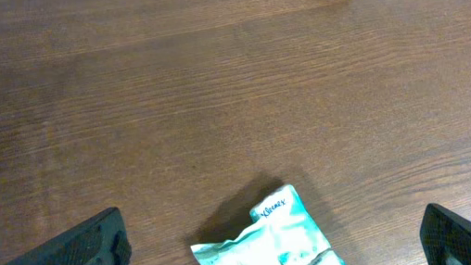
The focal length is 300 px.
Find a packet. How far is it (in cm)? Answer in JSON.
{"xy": [299, 239], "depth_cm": 30.1}
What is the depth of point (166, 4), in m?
0.390
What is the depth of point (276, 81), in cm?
37.5
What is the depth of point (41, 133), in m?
0.334
